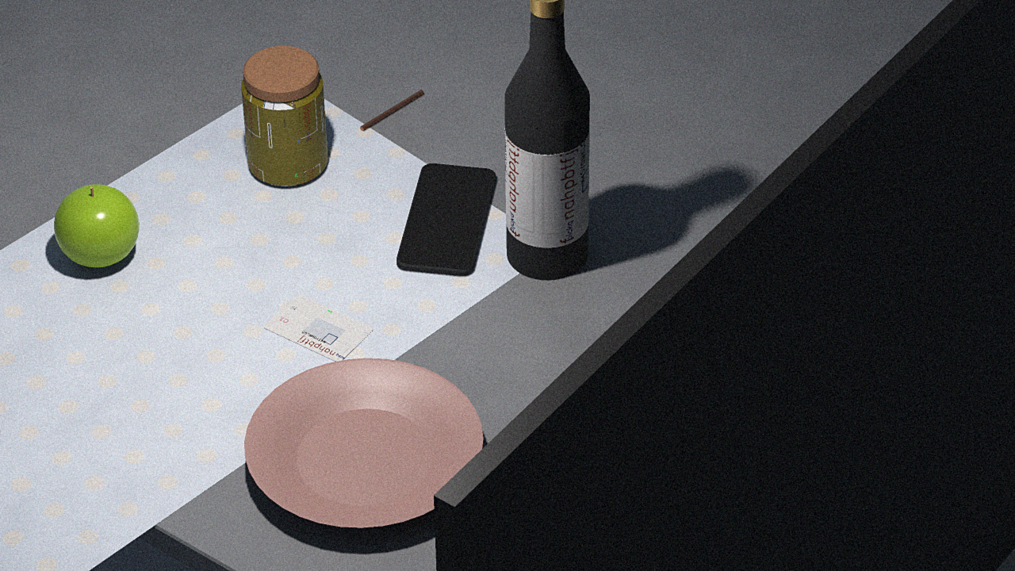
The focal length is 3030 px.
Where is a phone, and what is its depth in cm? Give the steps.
Pixel: (446, 220)
Edges: (410, 210), (483, 228)
Apparent size = sqrt((483 - 410)^2 + (228 - 210)^2) = 75 px
Real size ≈ 7.3 cm
Distance = focal length * real size / apparent size = 3030 * 7.3 / 75 = 294.9 cm
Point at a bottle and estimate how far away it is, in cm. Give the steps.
Pixel: (547, 154)
Edges: (505, 139), (588, 139)
Apparent size = 588 - 505 = 83 px
Real size ≈ 7.4 cm
Distance = focal length * real size / apparent size = 3030 * 7.4 / 83 = 270.1 cm
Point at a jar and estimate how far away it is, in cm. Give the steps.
Pixel: (284, 116)
Edges: (279, 46), (288, 186)
Apparent size = sqrt((288 - 279)^2 + (186 - 46)^2) = 140 px
Real size ≈ 13.4 cm
Distance = focal length * real size / apparent size = 3030 * 13.4 / 140 = 290.0 cm
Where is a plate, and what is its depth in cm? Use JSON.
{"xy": [361, 442], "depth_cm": 263.3}
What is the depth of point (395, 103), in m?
2.987
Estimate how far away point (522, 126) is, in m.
2.678
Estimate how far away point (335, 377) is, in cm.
267.3
